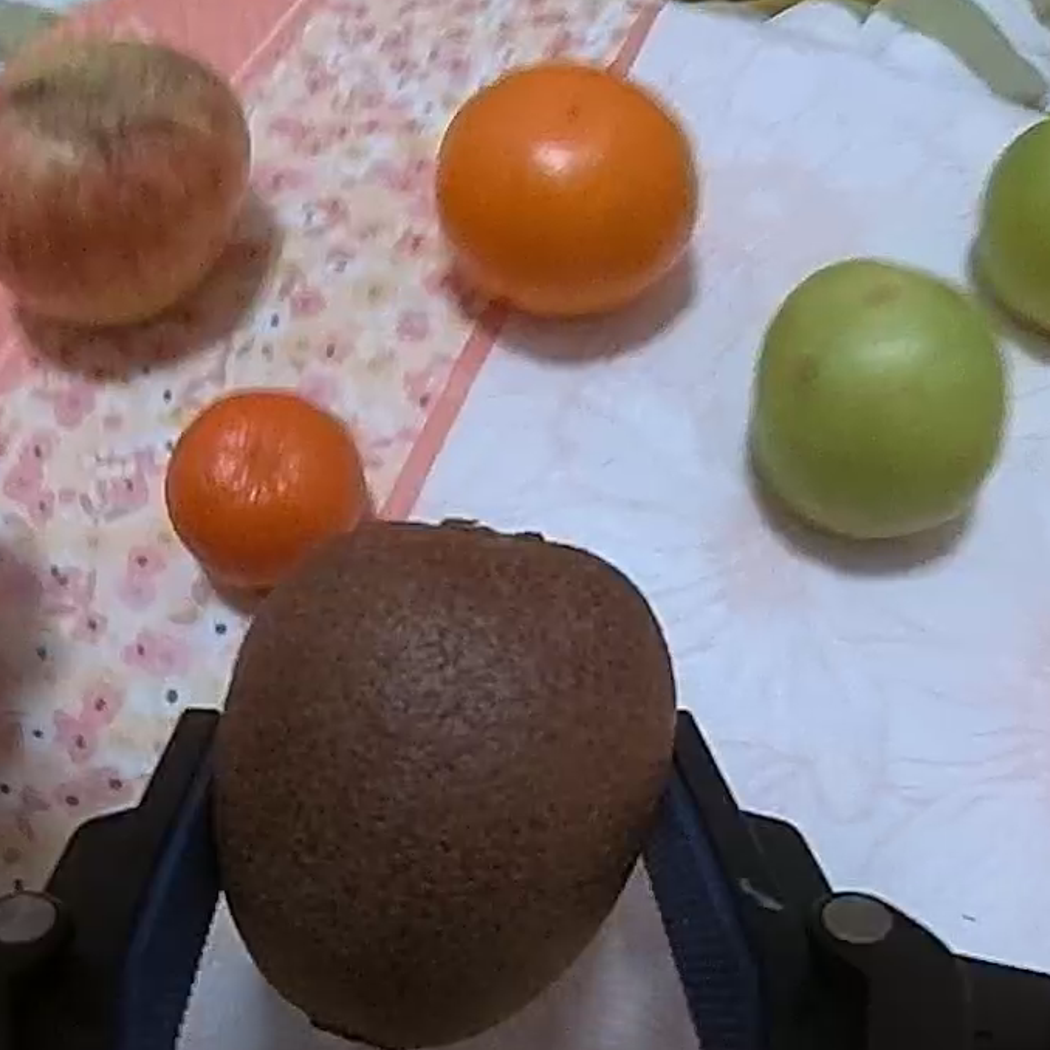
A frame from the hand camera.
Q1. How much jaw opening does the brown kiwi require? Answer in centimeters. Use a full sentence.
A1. The width across the brown kiwi works out to 4.7 cm.

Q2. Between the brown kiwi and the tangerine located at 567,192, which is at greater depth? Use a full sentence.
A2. Comparing the brown kiwi with the tangerine located at 567,192, the object at greater depth is the tangerine.

